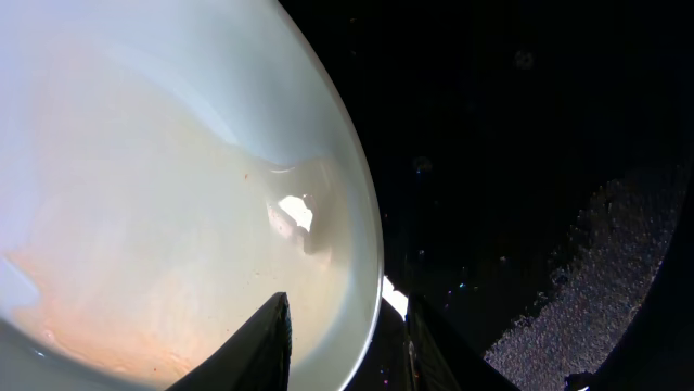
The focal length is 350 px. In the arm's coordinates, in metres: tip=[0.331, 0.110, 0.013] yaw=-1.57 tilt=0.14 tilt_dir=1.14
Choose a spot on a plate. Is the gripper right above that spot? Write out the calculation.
Plate: at (164, 196)
Spot straight below the gripper: (351, 281)
Offset right in the picture ≈ -0.062 m
Offset up in the picture ≈ 0.025 m
Picture right, in the arm's axes = (cos(yaw), sin(yaw)) = (cos(-1.57), sin(-1.57)) = (0.001, -1.000)
Picture up, in the arm's axes = (-sin(yaw), cos(yaw)) = (1.000, 0.001)
Move = offset right * picture right + offset up * picture up = -0.062 * (0.001, -1.000) + 0.025 * (1.000, 0.001) = (0.025, 0.062) m
New position = tip + move = (0.331, 0.110) + (0.025, 0.062) = (0.356, 0.172) m
Length of the move = sqrt(0.025^2 + 0.062^2) = 0.067 m
Lined up (within 0.02 m)? 0.067 >= 0.02, so no
